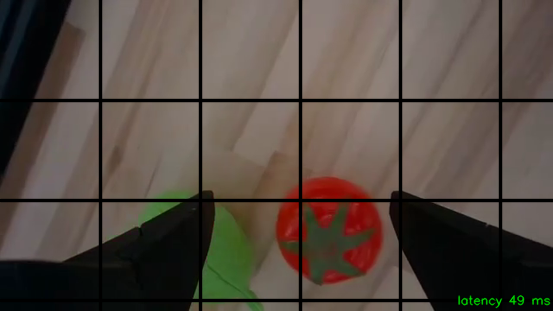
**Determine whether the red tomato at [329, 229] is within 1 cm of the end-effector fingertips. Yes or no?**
No.

